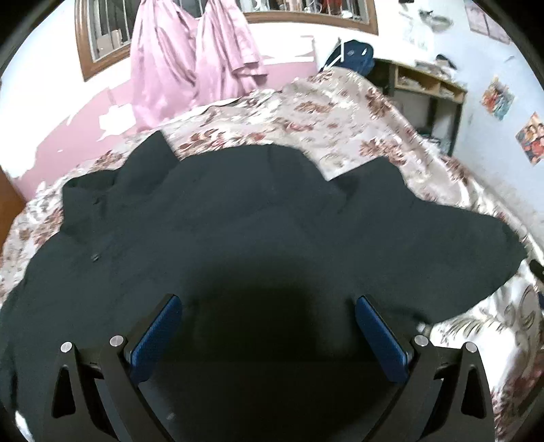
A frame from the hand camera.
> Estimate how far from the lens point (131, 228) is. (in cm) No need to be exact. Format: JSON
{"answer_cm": 20}
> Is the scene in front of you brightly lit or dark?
The scene is brightly lit, with the wall and bedding showing up clearly.
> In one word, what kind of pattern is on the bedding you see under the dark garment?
Floral
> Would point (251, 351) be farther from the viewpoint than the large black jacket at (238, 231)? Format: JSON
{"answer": false}
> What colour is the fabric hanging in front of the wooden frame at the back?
Light pink
